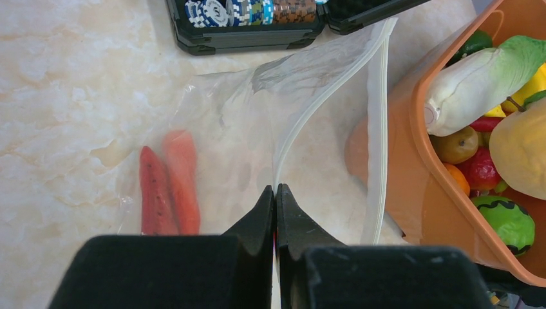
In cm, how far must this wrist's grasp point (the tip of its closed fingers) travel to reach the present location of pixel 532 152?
18.5

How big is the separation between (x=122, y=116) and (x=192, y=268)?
356 mm

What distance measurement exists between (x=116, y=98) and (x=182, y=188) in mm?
139

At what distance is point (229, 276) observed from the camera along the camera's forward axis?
1.20 inches

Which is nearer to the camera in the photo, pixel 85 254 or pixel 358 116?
pixel 85 254

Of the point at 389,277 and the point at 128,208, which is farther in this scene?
the point at 128,208

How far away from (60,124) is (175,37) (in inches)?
6.90

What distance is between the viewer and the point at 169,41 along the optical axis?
0.372 meters

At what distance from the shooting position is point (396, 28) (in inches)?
21.09

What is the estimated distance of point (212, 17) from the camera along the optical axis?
34.3cm

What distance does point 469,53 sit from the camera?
0.422m

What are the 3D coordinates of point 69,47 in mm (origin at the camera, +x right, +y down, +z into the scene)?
(-248, -128, 328)

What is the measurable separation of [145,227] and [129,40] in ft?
0.774

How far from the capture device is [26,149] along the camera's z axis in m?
0.294

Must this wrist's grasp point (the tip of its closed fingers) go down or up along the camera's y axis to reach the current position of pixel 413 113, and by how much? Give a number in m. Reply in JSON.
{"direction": "up", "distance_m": 0.061}

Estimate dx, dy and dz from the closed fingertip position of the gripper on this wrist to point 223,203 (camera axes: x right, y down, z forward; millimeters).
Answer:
(-67, 41, 195)

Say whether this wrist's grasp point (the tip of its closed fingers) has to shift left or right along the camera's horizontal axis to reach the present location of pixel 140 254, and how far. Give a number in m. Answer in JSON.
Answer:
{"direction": "left", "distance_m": 0.016}

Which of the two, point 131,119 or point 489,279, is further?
point 489,279

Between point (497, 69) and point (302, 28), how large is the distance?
24.8cm

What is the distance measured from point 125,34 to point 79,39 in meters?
0.052

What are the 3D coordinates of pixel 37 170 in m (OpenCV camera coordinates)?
(-0.257, 0.017, 0.294)

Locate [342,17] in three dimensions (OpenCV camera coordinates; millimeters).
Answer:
(95, -201, 405)

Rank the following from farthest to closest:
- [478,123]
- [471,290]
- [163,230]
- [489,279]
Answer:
[489,279], [478,123], [163,230], [471,290]

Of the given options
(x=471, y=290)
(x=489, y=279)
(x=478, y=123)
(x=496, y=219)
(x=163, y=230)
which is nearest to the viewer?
(x=471, y=290)

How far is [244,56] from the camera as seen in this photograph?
1.338 feet

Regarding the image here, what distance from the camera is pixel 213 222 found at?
0.337 metres

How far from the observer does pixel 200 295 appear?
0.029 metres
